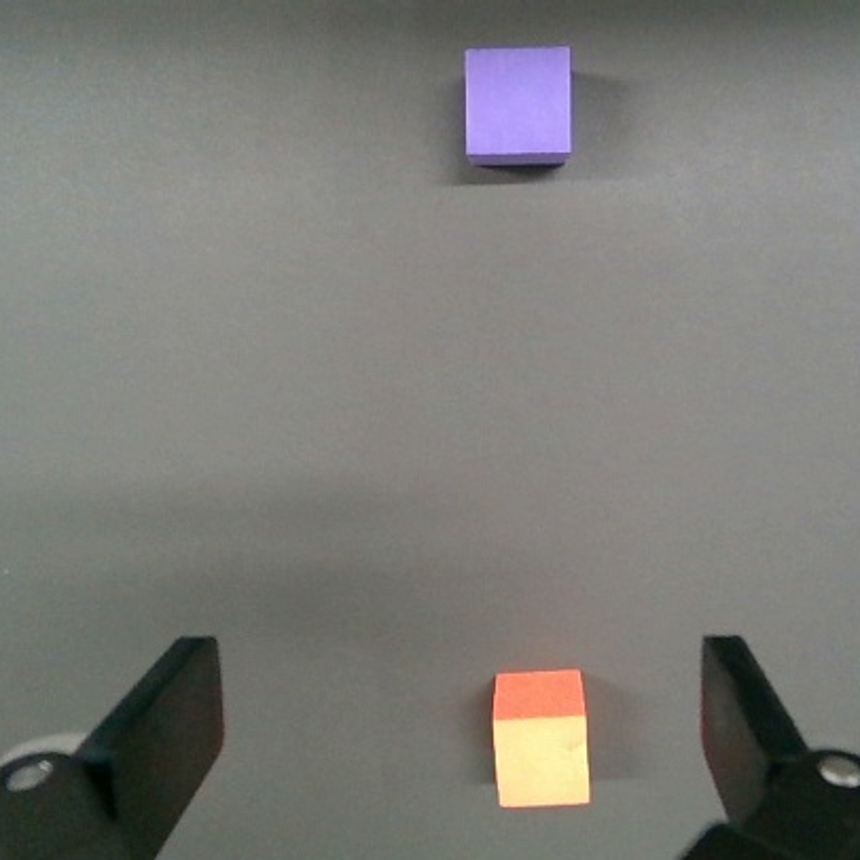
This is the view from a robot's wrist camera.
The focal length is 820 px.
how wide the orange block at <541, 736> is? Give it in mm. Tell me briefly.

The orange block at <541, 736> has a width of 61 millimeters.

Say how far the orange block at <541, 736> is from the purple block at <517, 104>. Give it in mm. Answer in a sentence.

In the real scene, the orange block at <541, 736> and the purple block at <517, 104> are separated by 392 millimeters, point to point.

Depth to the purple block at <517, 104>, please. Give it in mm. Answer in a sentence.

The range from the camera to the purple block at <517, 104> is 474 millimeters.

